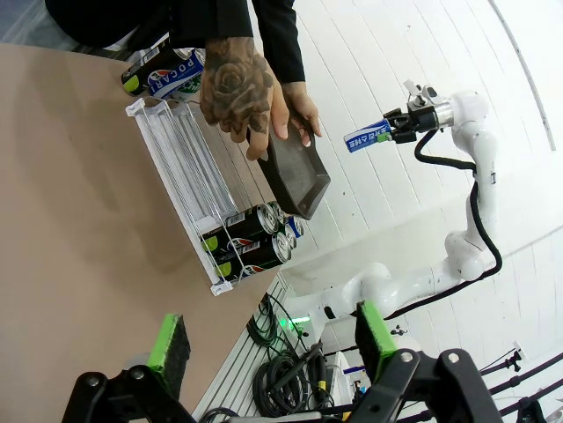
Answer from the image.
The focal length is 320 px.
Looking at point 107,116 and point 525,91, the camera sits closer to point 107,116.
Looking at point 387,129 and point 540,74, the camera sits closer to point 387,129.
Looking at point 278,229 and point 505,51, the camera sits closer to point 278,229.
